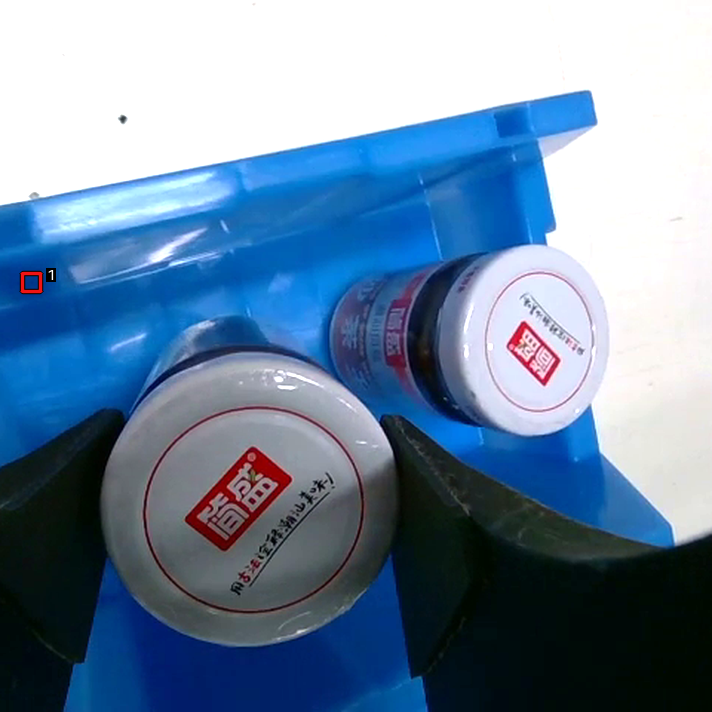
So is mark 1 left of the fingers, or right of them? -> left
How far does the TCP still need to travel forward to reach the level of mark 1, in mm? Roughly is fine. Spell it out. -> seventy-eight millimetres
